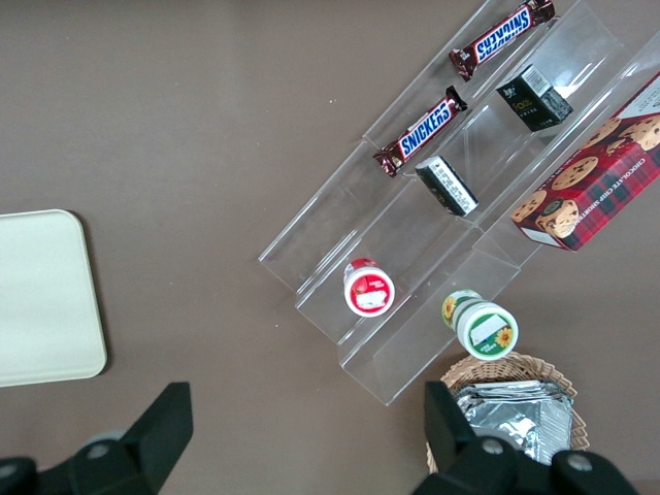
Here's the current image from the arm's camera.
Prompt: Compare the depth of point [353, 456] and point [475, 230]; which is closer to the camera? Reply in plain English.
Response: That would be point [475, 230].

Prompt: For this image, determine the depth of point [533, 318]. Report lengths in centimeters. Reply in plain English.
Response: Maybe 62.9cm.

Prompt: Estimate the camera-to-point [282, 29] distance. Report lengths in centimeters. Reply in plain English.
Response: I'd say 56.1cm.

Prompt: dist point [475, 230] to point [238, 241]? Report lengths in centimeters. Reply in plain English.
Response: 33.1cm

